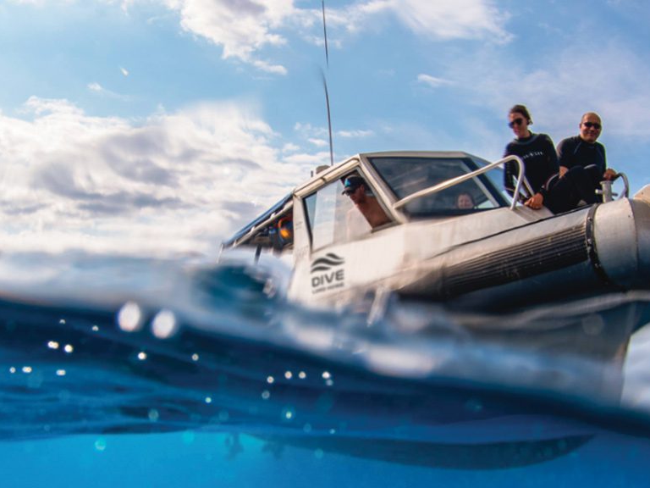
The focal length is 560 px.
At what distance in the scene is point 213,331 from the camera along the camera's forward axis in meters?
5.03

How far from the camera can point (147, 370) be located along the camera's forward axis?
5515 millimetres

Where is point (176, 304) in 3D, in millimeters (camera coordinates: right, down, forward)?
(-1298, 529, 4939)

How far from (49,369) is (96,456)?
4.93m

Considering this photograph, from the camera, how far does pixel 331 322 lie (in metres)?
5.27

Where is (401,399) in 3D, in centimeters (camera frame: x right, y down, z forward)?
(75, 153, 550)

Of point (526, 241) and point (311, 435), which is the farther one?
point (311, 435)

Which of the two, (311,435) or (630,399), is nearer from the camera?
(630,399)

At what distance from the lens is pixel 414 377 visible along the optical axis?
5.20 metres

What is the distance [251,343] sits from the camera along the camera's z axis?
5109 millimetres

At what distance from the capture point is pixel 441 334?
15.7 feet

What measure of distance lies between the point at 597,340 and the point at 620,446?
3022mm

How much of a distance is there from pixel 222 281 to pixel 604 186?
3581 mm

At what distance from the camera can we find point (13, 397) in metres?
6.18

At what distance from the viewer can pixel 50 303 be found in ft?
16.2

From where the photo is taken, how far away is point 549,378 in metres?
4.94

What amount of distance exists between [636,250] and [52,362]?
5.20 m

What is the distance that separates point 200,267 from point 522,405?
11.2 ft

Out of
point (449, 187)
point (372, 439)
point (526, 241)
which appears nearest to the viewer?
point (526, 241)

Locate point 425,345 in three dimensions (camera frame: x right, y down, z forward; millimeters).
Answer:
(875, 881, 4869)

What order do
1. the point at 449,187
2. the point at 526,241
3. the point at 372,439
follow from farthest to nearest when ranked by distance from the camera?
1. the point at 372,439
2. the point at 449,187
3. the point at 526,241

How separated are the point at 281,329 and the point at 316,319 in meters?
0.42

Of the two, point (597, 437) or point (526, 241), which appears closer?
point (526, 241)
